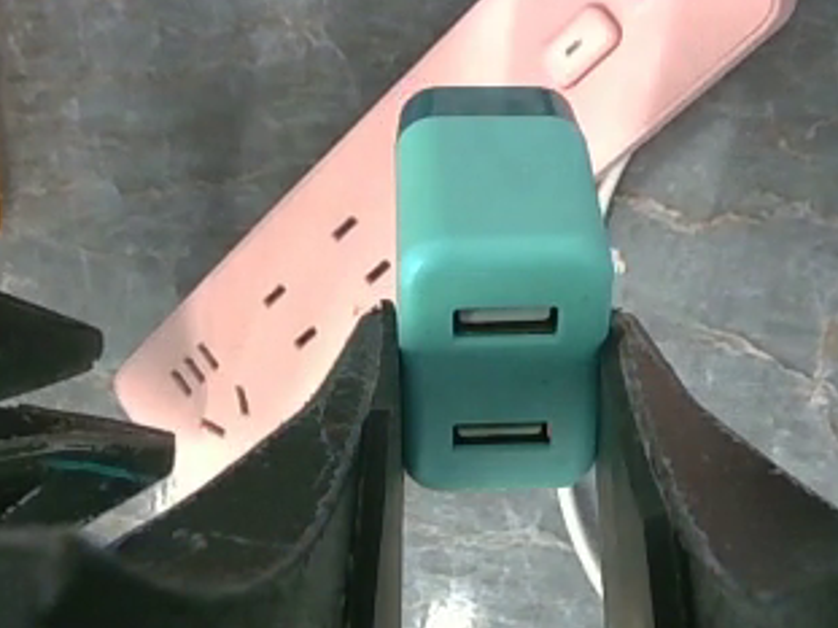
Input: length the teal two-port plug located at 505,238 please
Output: Somewhere around 5.5cm.
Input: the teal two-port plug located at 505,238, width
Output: 2.5cm wide.
